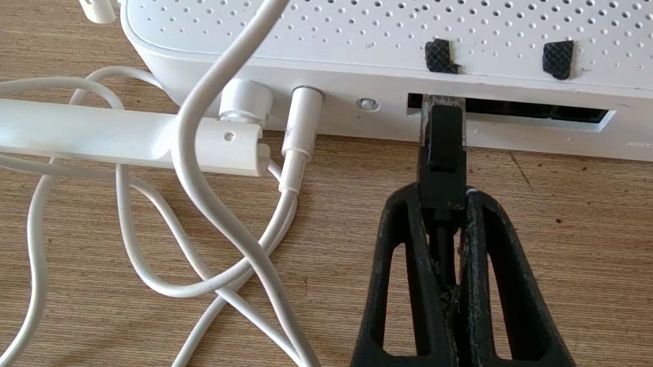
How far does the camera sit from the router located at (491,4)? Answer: 0.128 m
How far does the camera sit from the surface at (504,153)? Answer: 0.151 m
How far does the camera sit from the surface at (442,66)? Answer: 0.123 m
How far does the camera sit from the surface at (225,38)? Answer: 0.136 m
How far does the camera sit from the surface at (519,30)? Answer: 0.124 m
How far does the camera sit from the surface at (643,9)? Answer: 0.122 m
